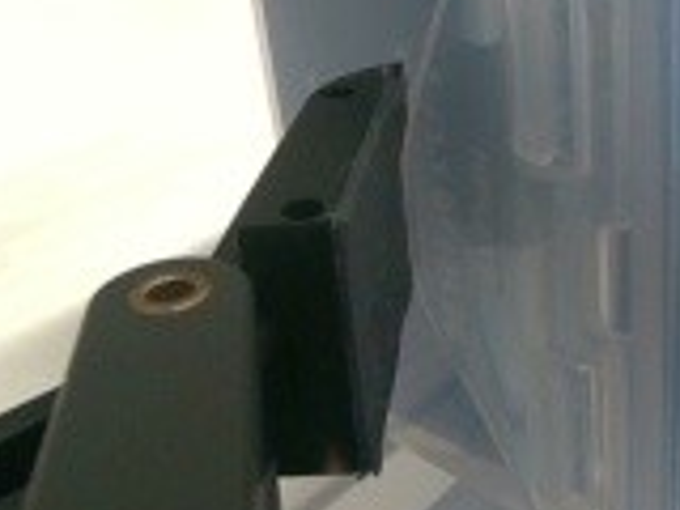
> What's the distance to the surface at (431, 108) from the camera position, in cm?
13.9 cm.
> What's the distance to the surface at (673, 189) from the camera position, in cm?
10.9 cm.
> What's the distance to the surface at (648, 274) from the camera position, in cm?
11.7 cm.
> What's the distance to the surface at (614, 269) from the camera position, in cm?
12.0 cm.
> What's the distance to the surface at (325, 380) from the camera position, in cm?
8.9 cm.
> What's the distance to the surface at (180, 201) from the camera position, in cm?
43.5 cm.
